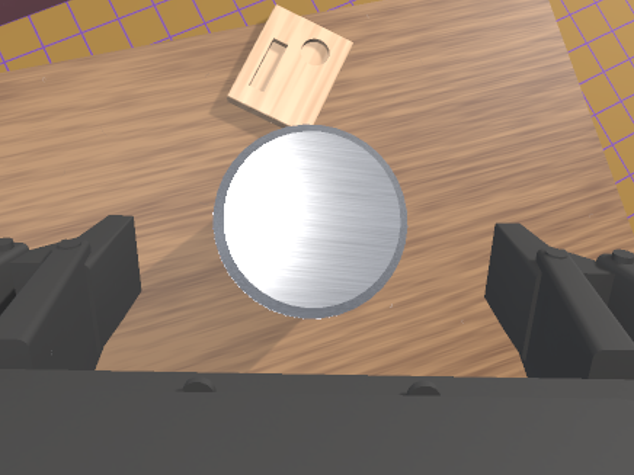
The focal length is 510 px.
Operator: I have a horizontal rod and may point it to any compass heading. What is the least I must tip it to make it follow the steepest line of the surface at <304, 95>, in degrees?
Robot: 0
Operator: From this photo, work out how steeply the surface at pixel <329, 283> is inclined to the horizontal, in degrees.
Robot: 0
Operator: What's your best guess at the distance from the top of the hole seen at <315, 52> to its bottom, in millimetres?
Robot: 4
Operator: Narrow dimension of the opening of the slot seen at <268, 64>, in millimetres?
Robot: 10
